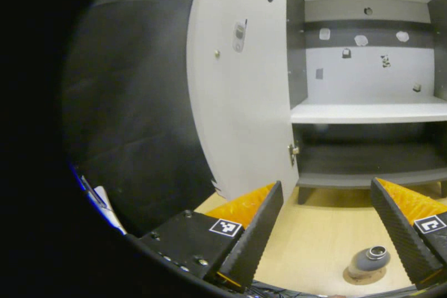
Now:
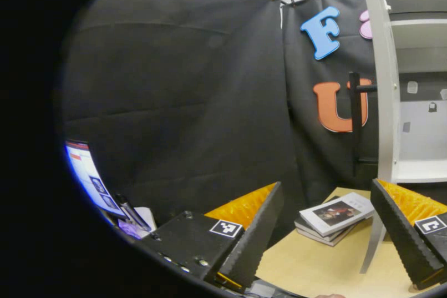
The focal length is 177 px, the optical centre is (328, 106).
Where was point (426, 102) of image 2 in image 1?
[340, 49]
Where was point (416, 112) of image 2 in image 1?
[328, 58]
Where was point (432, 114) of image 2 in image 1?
[346, 60]
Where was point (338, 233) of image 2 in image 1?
hidden
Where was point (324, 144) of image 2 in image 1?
hidden
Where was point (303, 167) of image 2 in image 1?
hidden
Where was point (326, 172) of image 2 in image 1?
hidden
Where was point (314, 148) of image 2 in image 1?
hidden
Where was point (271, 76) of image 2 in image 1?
hidden
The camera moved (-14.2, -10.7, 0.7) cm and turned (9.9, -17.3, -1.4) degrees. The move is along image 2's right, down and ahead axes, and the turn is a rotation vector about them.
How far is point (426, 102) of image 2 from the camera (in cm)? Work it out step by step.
In image 1: (340, 49)
Lens distortion: too large to triangulate
Estimated depth ≈ 58.4 cm
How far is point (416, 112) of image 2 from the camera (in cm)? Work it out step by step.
In image 1: (328, 58)
Lens distortion: too large to triangulate
Estimated depth ≈ 60.3 cm
